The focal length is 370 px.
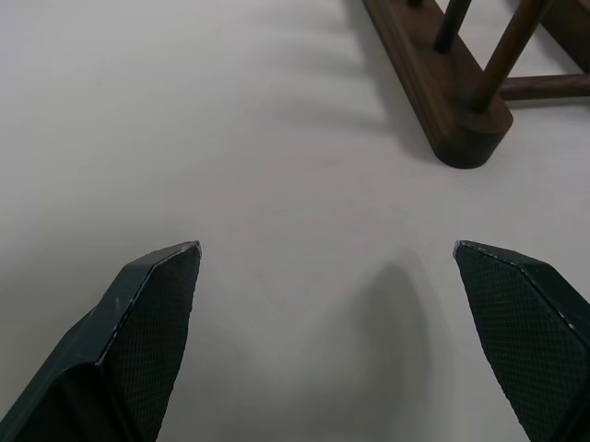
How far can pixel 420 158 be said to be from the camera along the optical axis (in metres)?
0.148

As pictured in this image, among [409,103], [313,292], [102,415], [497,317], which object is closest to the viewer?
[102,415]

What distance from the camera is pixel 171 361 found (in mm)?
78

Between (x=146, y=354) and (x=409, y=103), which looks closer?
(x=146, y=354)

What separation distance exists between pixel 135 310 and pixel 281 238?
0.209ft

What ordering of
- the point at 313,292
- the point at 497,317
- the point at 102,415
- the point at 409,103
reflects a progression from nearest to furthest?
the point at 102,415 < the point at 497,317 < the point at 313,292 < the point at 409,103

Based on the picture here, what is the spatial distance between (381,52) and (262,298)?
146 mm

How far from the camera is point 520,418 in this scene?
7.2cm

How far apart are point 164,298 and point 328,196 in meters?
0.074

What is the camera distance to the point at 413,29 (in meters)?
0.166

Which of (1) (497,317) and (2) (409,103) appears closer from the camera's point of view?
(1) (497,317)

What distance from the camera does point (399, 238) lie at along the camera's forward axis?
125 millimetres

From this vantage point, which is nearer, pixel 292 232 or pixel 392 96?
pixel 292 232

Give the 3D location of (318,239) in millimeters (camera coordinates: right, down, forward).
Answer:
(8, 6, 124)

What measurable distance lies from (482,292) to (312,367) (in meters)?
0.049

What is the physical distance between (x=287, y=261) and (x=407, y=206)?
5.0cm

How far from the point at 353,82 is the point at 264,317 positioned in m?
0.120

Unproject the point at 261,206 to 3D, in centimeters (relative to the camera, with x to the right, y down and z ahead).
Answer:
(-1.2, -0.6, 13.0)

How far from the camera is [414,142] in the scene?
0.152m

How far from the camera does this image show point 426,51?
0.517 feet

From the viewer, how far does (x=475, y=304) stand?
9.1cm

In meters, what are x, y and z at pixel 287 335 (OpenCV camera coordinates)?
(-0.002, 0.033, 0.106)

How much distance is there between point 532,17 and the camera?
0.108 m
